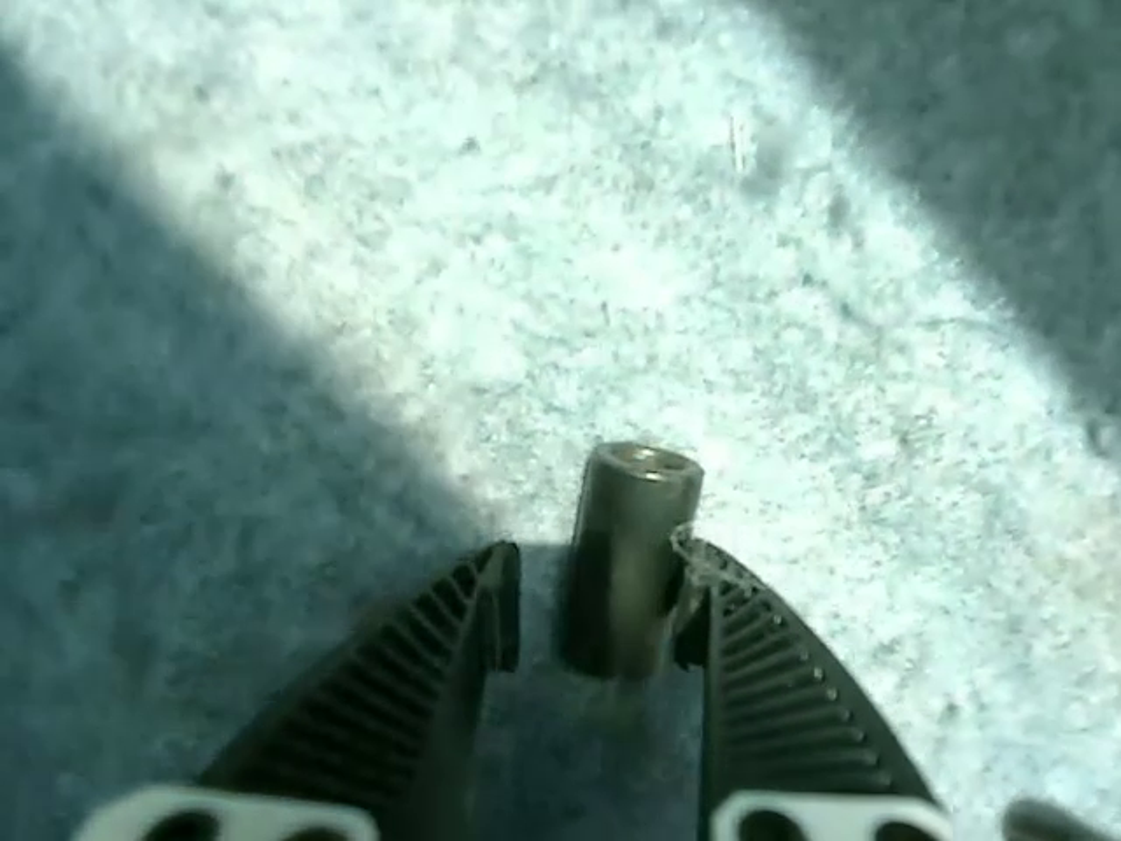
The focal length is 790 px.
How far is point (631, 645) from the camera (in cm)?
11.7
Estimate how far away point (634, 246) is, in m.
0.124
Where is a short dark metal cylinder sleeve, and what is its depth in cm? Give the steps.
Pixel: (640, 494)
Edge pixels: (603, 677), (649, 447)
Span in the image = sqrt((649 - 603)^2 + (677 - 447)^2) = 235 px
Real span: about 3.5 cm
Distance = focal length * real span / span in the image = 790 * 3.5 / 235 = 11.8 cm
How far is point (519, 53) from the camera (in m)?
0.117
